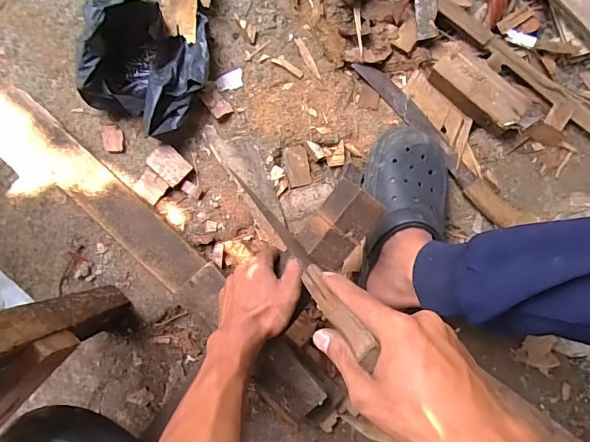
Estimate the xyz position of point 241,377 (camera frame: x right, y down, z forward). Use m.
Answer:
(-0.047, 0.136, 0.374)

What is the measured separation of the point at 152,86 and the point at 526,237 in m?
0.492

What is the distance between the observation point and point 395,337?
283 millimetres

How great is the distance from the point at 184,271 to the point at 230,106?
0.251 metres

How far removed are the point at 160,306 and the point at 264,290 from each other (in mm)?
242

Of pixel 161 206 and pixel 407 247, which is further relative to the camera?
pixel 161 206

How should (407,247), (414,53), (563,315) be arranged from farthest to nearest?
(414,53) > (407,247) > (563,315)

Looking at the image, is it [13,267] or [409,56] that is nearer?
[13,267]

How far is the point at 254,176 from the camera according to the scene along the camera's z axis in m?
0.640

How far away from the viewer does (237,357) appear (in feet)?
1.279

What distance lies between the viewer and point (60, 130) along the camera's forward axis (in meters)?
0.589

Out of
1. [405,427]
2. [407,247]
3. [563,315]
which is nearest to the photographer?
[405,427]

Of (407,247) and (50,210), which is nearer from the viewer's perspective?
(407,247)

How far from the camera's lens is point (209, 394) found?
0.351 meters

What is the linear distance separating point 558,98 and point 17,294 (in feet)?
2.752

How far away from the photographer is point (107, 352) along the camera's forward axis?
616 millimetres

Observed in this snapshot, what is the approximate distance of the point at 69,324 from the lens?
42.1 centimetres

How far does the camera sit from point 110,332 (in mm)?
618

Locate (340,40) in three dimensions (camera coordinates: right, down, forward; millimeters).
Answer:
(69, -277, 672)

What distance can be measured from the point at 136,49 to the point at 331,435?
63.1 cm

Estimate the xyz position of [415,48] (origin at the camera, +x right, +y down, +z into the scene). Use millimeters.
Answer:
(187, -268, 680)

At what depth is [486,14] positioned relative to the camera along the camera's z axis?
66.0 centimetres

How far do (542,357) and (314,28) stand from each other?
600mm
